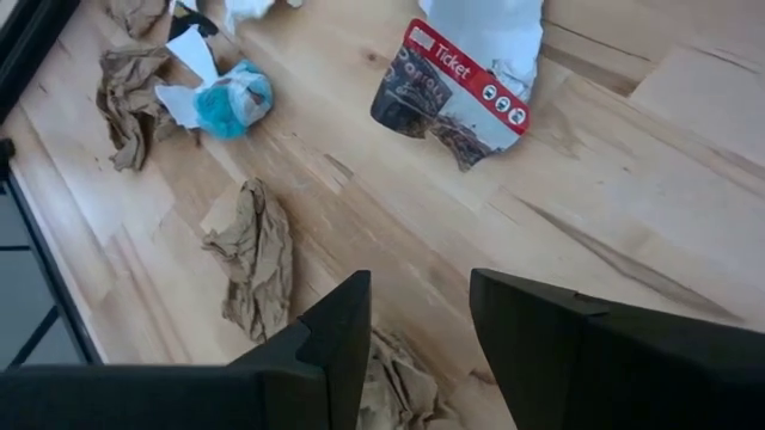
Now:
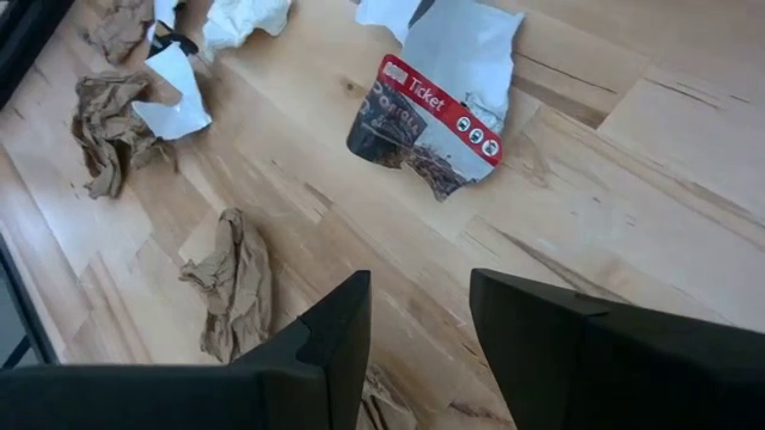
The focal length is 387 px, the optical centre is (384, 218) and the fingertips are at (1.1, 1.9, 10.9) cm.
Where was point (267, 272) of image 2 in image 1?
[288, 242]
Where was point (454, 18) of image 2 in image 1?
out of view
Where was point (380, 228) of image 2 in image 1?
[402, 199]
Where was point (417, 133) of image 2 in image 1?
[442, 101]
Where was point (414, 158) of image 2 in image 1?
[438, 127]
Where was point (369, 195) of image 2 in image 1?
[392, 165]
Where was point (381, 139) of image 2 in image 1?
[405, 108]
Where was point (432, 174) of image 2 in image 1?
[456, 144]
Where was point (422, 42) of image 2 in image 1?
[448, 10]
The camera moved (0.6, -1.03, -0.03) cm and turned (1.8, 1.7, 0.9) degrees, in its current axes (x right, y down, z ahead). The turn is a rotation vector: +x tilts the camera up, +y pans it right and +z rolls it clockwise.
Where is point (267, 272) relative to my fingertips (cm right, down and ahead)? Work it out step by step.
Same point in image 1: (288, 242)
Lens distortion: small
Corrected for the turn = (288, 242) rotated by (-1.8, -1.7, -0.9) degrees = (276, 256)
Disparity in y = 256 - 272 = -16 px
Pixels from centre = 256 - 218 = 38 px
Depth = (focal length * move down - pixels from centre * move ahead) / disparity = (387 * (-1.03) - 38 * (-0.03)) / (-16) = (-398.61 - (-1.14)) / (-16) = -397.47 / (-16) = 24.8 cm
Right of the camera = (x - centre x) * depth / focal length = (267 - 384) * 24.8 / 387 = -7.5 cm
Down from the camera = (y - centre y) * depth / focal length = (272 - 218) * 24.8 / 387 = 3.5 cm
Offset = (right, down, depth) - fingertips = (-7.5, 3.5, 24.8) - (1.1, 1.9, 10.9) = (-8.6, 1.6, 13.9) cm
Would the fingertips close on that exact spot? no
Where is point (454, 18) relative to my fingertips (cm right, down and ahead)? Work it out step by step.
Same point in image 1: out of view, so can't triangulate
Depth by eye ~ 22.6 cm
Right of the camera = (x - centre x) * depth / focal length = (454 - 384) * 22.6 / 387 = 4.1 cm
Down from the camera = (y - centre y) * depth / focal length = (18 - 218) * 22.6 / 387 = -11.7 cm
Offset = (right, down, depth) - fingertips = (4.1, -11.7, 22.6) - (1.1, 1.9, 10.9) = (3.0, -13.6, 11.7) cm
Would the fingertips close on that exact spot? no
